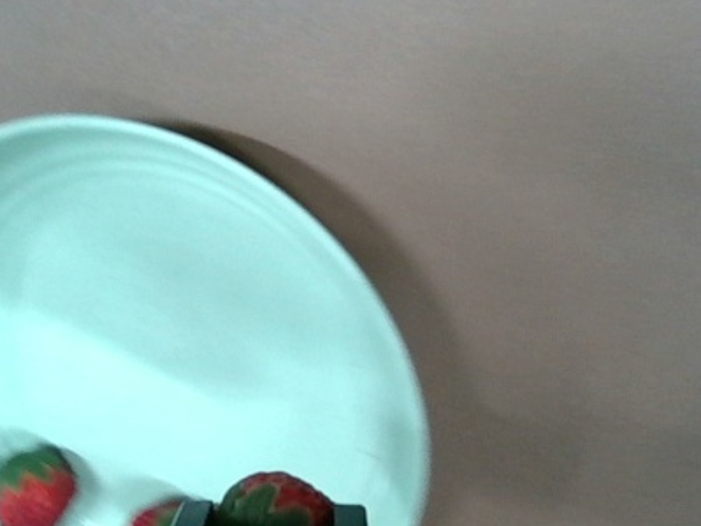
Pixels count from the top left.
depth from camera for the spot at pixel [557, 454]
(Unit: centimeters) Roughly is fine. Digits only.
22
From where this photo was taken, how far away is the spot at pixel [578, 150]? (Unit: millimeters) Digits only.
189
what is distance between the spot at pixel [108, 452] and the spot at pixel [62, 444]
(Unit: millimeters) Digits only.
20
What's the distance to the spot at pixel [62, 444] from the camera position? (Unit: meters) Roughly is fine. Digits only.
0.26
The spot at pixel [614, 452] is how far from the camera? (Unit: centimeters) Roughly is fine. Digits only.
21
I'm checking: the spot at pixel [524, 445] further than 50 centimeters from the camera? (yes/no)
no
